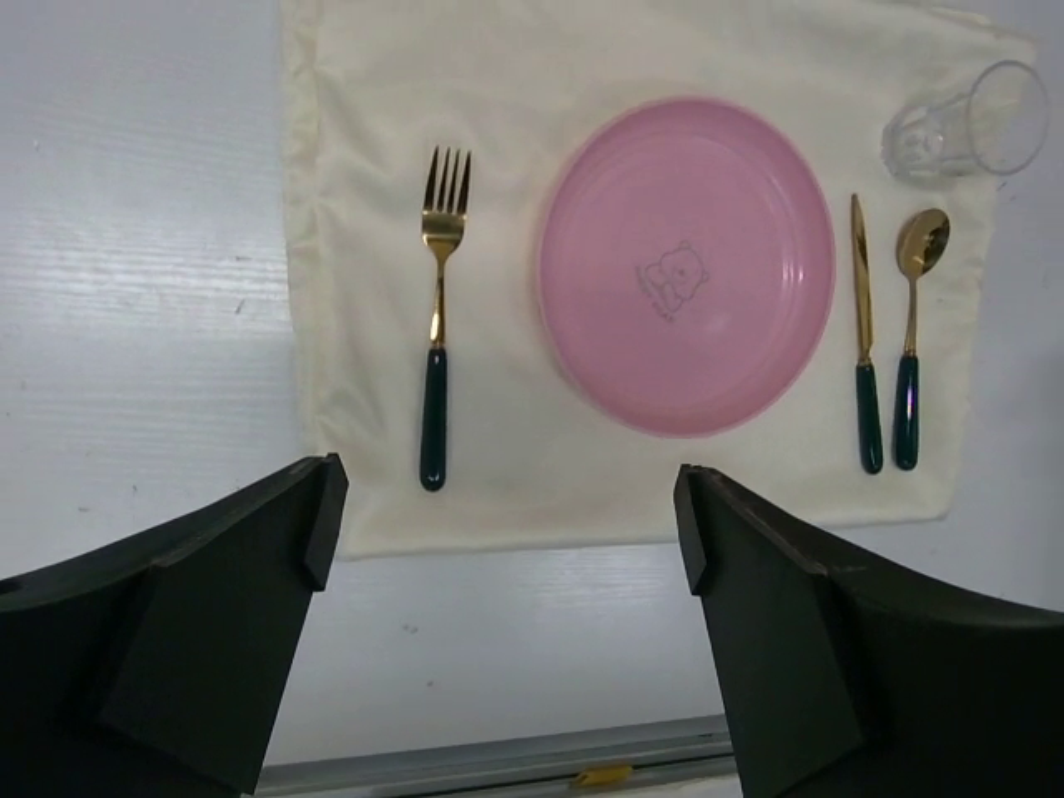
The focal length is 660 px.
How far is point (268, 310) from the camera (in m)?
0.348
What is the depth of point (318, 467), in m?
0.147
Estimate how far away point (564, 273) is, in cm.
38.6
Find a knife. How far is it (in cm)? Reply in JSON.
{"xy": [870, 436], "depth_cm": 46.3}
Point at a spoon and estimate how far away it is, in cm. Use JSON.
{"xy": [925, 233], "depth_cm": 45.0}
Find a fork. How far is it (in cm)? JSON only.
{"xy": [441, 211], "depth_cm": 36.2}
